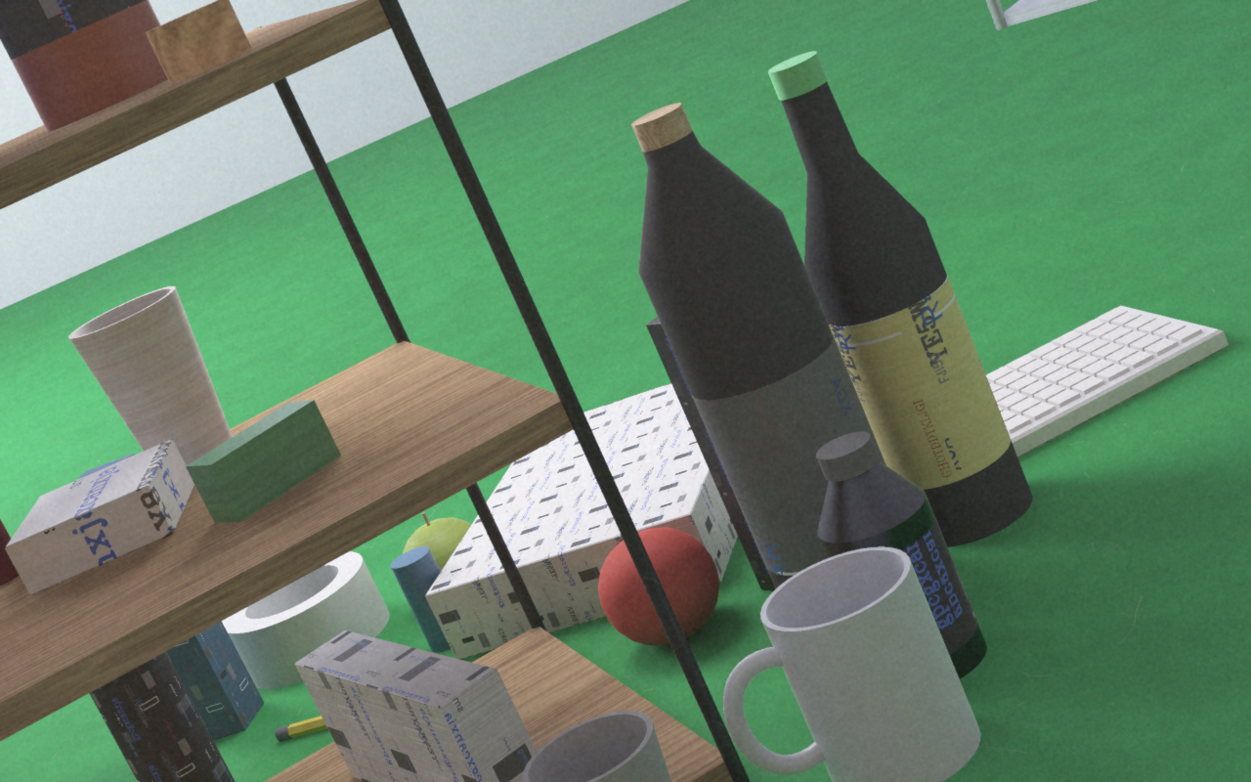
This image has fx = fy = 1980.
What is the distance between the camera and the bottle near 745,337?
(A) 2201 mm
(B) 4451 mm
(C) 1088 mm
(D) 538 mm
C
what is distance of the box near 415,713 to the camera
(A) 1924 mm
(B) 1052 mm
B
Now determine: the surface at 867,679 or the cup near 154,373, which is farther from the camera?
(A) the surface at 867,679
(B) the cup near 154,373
B
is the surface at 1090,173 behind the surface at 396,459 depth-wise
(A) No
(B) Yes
B
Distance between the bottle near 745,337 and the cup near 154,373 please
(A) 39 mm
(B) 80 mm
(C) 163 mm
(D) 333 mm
D
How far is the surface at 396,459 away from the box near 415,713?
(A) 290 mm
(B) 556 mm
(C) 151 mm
C
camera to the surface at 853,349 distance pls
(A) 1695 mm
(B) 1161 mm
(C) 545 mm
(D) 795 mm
B
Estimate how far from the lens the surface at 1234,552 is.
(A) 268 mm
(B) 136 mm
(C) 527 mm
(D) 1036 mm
D
